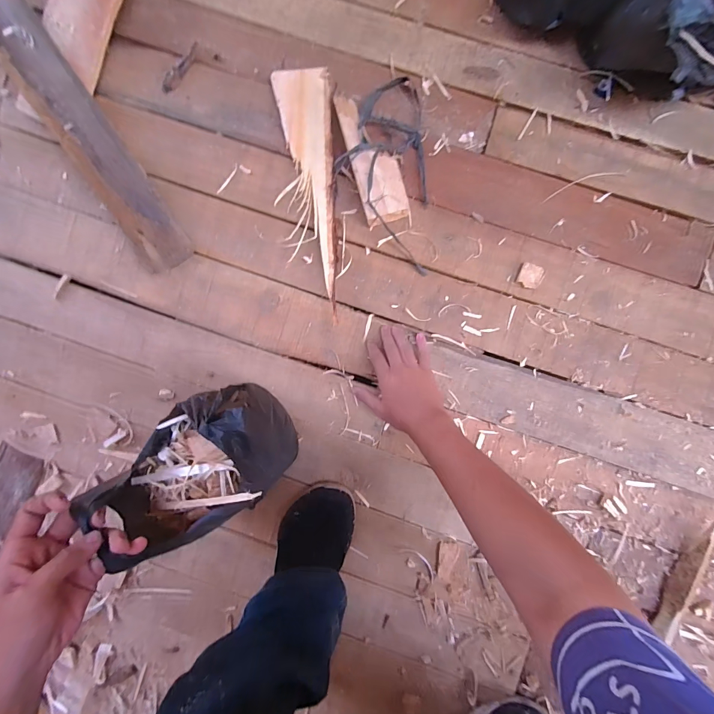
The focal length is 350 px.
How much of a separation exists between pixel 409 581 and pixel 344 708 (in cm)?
22.5

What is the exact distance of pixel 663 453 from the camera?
0.491 m

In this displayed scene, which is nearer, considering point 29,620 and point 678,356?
point 29,620

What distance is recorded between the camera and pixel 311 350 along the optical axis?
53.1cm

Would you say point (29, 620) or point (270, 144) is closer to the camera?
point (29, 620)

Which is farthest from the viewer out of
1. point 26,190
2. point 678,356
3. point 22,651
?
point 26,190

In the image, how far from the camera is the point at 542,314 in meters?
0.505

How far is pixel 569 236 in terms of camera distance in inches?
19.50

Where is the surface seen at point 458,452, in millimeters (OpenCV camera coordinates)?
(111, 105, 383)

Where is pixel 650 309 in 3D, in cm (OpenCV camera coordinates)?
(41.3, -6.6, 49.2)

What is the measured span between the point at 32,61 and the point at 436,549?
914 millimetres

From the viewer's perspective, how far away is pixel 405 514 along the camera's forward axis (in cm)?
52.4

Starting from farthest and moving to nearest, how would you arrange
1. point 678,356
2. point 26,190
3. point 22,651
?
point 26,190
point 678,356
point 22,651

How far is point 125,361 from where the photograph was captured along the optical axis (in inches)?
21.01

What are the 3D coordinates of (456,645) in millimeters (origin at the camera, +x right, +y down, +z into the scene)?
(150, 433, 525)

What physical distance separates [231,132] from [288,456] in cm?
48.3

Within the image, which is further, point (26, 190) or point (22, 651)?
point (26, 190)

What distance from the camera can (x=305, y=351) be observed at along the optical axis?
0.532 m

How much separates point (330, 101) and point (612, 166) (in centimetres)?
40.6

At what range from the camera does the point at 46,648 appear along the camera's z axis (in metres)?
0.267

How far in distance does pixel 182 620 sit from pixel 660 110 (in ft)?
3.356

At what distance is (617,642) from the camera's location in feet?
0.734

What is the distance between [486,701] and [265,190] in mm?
824
